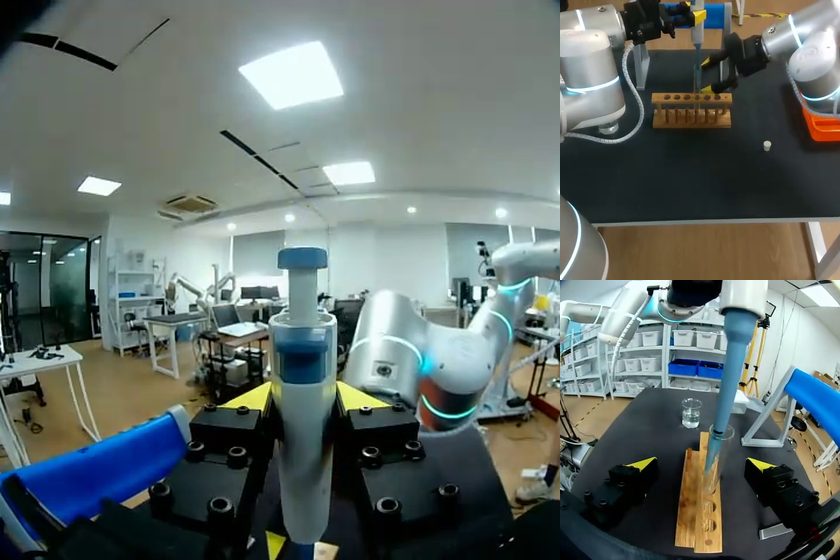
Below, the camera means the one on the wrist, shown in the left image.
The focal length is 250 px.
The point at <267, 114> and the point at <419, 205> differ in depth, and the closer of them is the point at <267, 114>.
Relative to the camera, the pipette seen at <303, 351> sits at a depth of 10 cm.
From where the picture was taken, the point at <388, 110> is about 159 cm away.
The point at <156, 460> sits 20 cm from the camera.
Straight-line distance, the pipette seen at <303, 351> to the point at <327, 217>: 498 cm.
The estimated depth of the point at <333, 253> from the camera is 530 cm.
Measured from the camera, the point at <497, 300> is 36 cm away.
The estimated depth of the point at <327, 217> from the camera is 482 cm.
